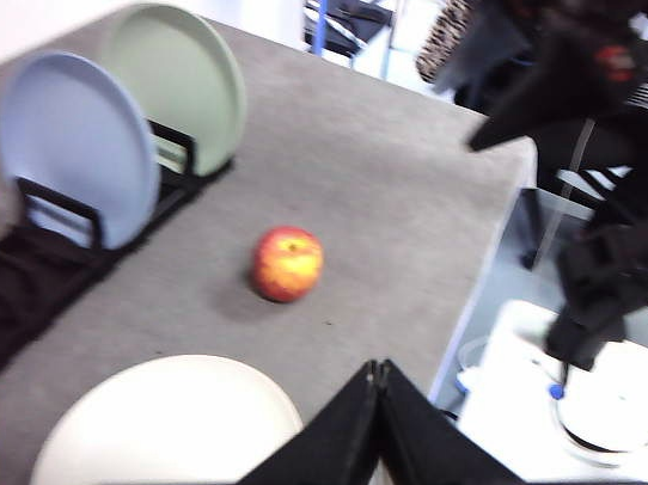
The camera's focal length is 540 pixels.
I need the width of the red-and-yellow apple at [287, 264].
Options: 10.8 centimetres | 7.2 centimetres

7.2 centimetres

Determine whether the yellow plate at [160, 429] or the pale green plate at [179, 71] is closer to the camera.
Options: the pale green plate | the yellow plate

the yellow plate

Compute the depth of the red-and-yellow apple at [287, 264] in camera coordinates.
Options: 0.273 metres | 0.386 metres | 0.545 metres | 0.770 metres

0.545 metres

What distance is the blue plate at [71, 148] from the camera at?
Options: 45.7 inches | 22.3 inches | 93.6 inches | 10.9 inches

22.3 inches

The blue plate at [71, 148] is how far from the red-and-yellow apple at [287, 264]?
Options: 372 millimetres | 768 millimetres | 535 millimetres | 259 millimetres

259 millimetres

